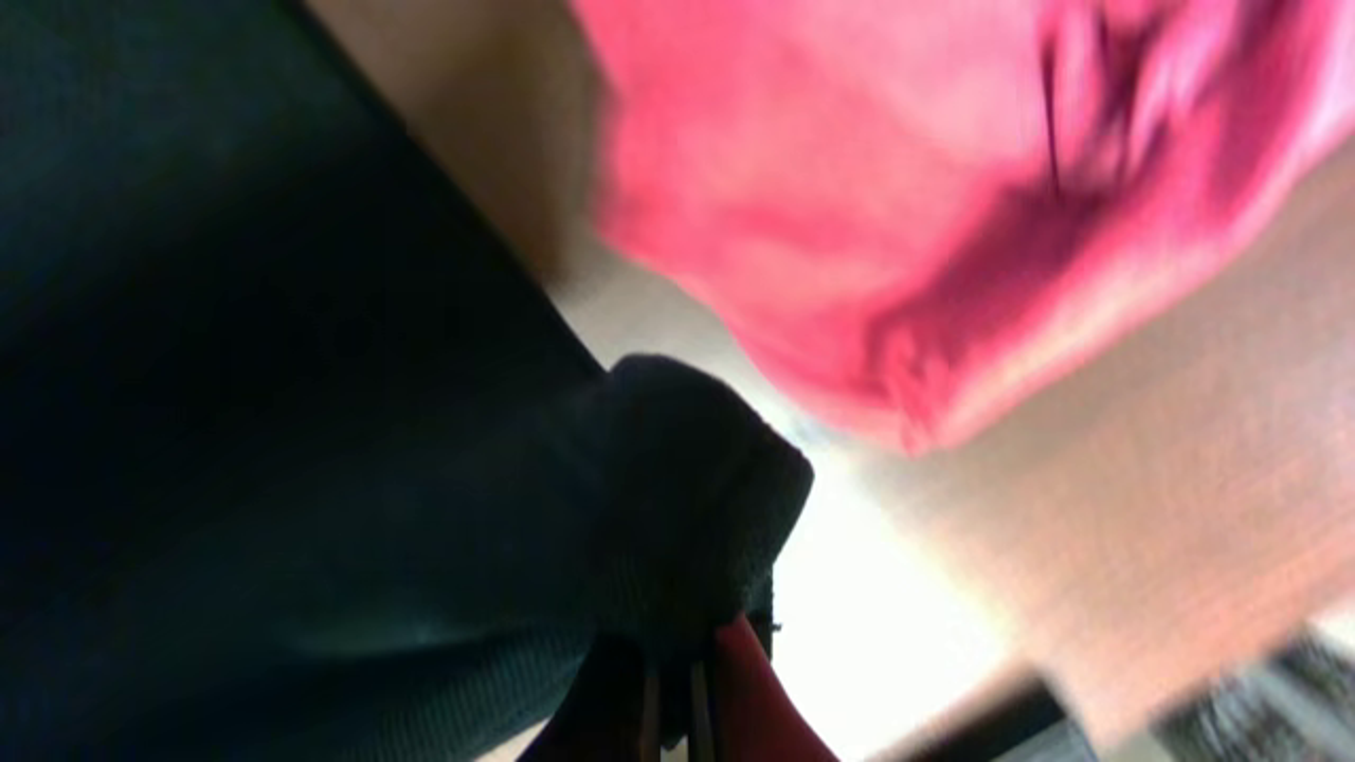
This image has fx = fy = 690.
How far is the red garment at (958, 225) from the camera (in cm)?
18.4
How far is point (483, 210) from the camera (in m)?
0.191
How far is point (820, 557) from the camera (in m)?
0.253
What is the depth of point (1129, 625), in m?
0.290
